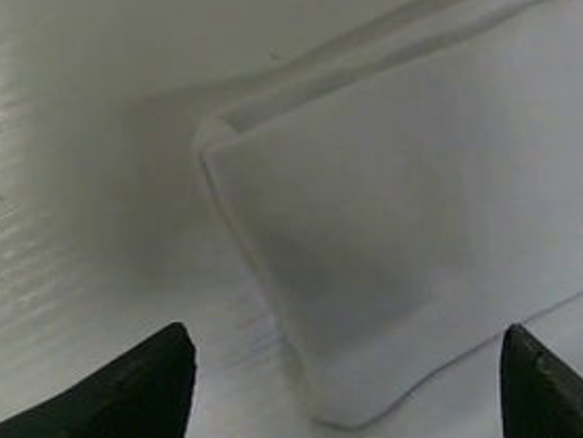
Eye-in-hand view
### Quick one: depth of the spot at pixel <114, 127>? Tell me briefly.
In this image, the depth of the spot at pixel <114, 127> is roughly 0.150 meters.

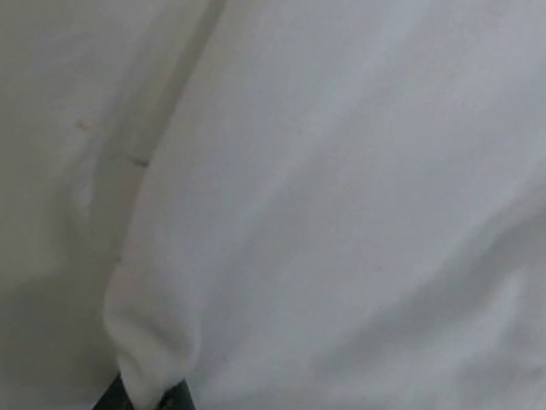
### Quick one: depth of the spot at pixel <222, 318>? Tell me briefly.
In this image, the depth of the spot at pixel <222, 318> is roughly 0.135 meters.

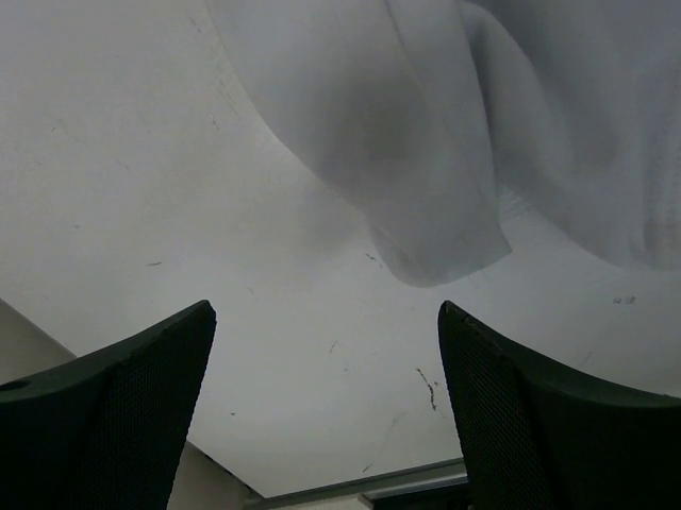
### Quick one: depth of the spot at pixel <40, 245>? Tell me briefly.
In this image, the depth of the spot at pixel <40, 245> is roughly 0.294 meters.

